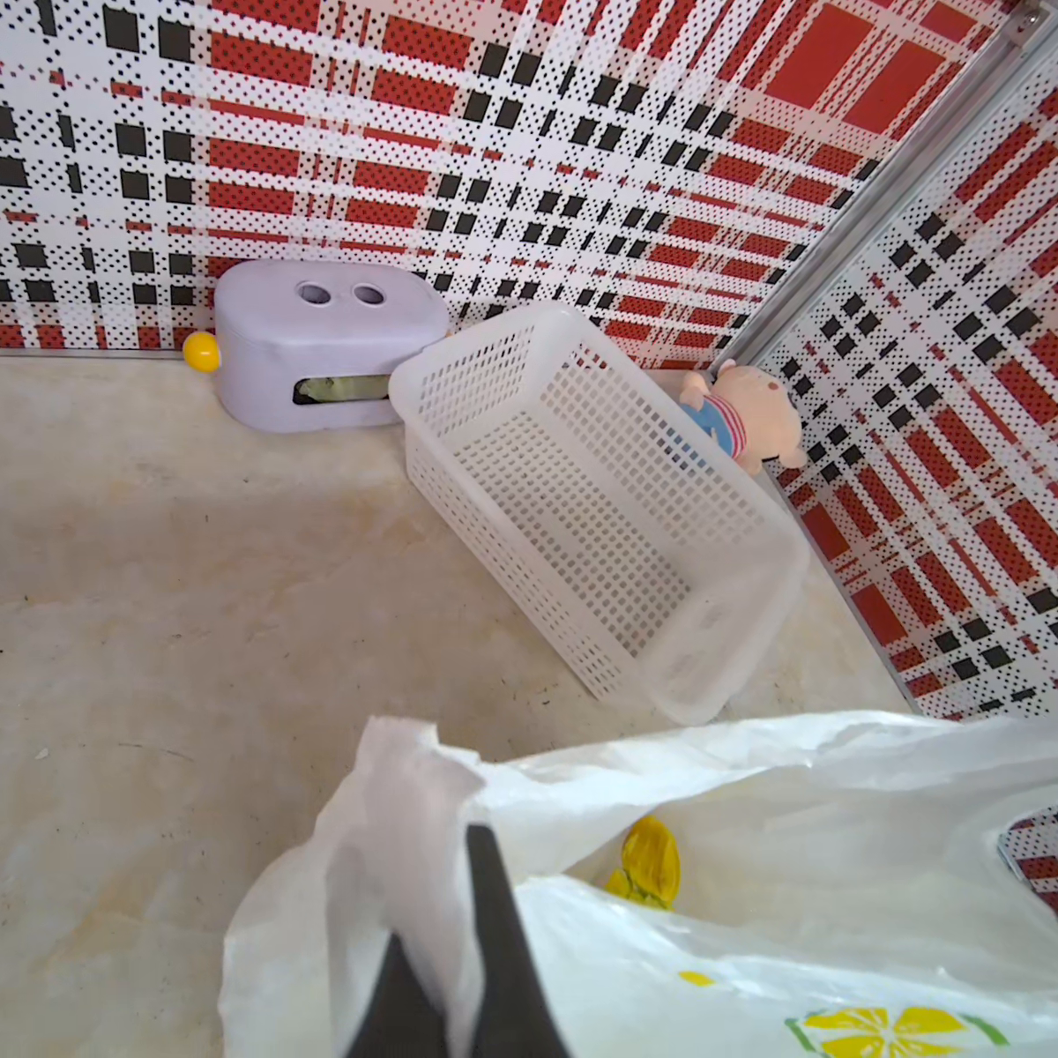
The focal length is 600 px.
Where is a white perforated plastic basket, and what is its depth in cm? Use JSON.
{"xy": [628, 534], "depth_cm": 62.6}
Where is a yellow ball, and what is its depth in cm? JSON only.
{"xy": [198, 346], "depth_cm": 48.5}
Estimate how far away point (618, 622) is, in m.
0.566
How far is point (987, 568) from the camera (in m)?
0.641
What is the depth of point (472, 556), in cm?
55.3
